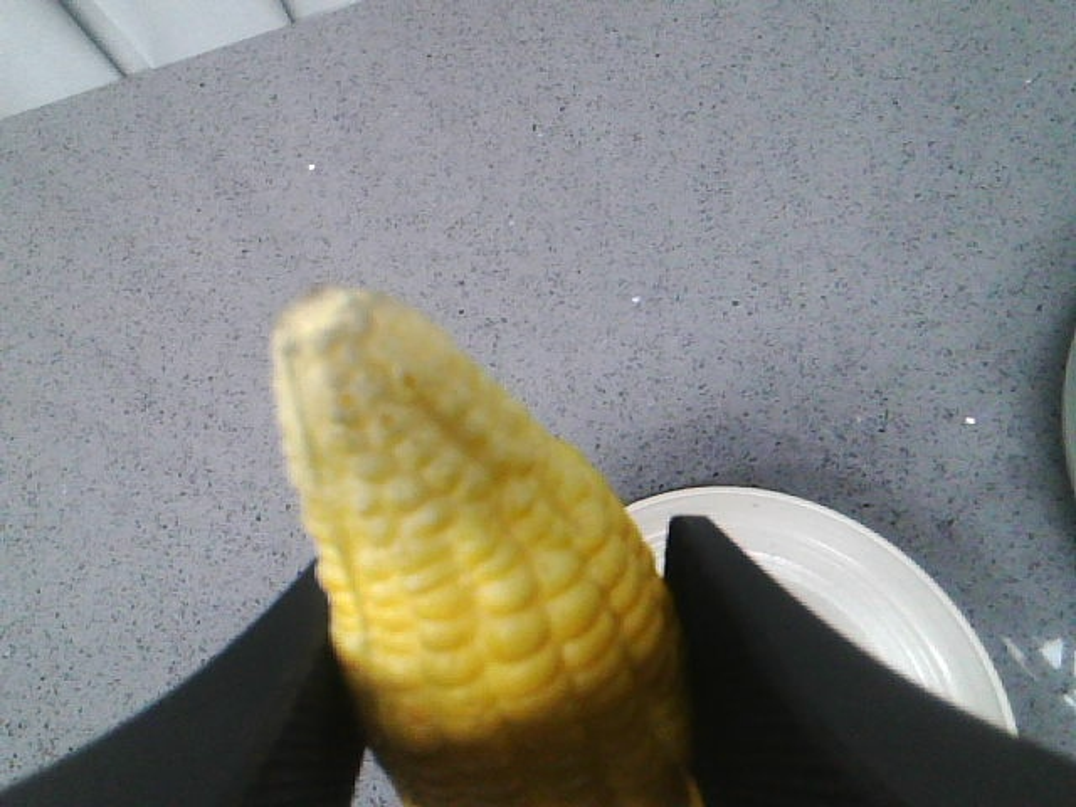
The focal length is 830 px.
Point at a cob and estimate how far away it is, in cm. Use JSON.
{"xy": [506, 634], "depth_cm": 8.8}
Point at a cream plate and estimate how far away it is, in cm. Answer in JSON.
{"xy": [838, 567], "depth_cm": 34.5}
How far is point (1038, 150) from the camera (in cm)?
41.7
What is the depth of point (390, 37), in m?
0.528
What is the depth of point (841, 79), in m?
0.455
